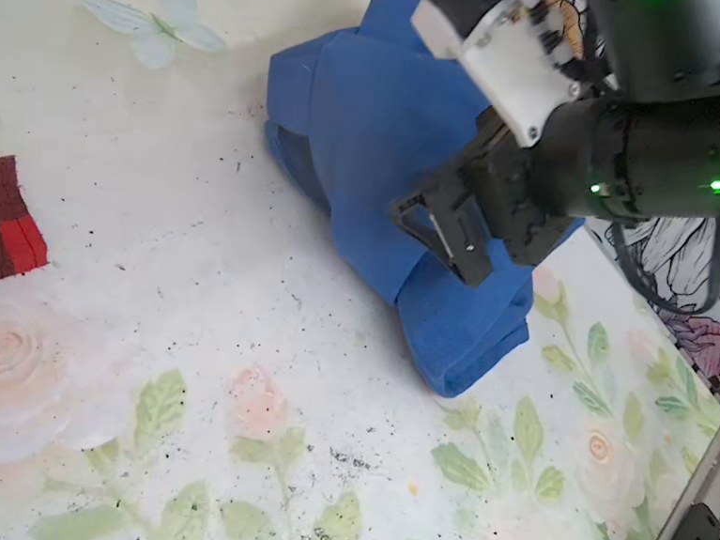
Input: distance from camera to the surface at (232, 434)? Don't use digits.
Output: forty-two centimetres
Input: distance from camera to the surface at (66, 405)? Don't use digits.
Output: thirty-eight centimetres
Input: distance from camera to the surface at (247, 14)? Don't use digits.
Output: sixty-three centimetres
